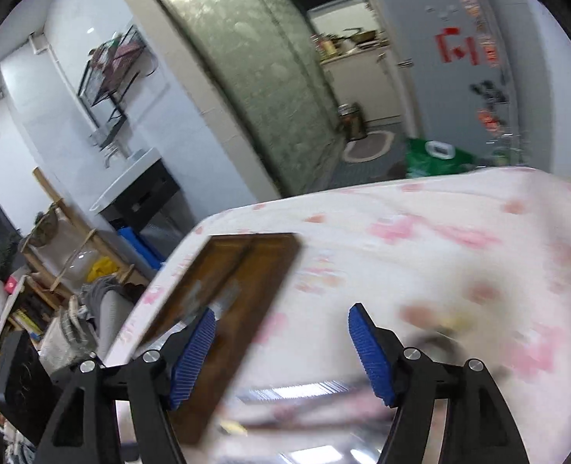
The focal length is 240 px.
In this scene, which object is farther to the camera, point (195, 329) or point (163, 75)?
point (163, 75)

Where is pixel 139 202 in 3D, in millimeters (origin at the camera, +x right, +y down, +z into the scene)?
(-671, -143, 942)

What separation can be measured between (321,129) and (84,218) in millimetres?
1718

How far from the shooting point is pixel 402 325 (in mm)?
177

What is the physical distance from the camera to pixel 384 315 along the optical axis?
0.19m

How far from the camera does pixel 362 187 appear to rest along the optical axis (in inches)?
13.77

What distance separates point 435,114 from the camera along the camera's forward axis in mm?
621

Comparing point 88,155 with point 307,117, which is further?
point 307,117

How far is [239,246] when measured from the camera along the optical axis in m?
0.36

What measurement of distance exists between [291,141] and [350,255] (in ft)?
3.77

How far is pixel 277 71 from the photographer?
1.20 meters

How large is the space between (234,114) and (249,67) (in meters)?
0.36

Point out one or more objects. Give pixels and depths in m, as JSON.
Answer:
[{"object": "tray", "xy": [243, 293], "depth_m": 0.286}]

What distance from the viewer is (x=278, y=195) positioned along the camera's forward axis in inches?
43.00

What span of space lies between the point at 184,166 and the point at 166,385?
1.06 metres

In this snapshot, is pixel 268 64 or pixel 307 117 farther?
pixel 307 117

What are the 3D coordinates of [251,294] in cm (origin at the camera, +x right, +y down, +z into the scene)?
(-4.2, 7.5, 28.0)

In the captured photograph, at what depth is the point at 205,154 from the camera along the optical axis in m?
0.87
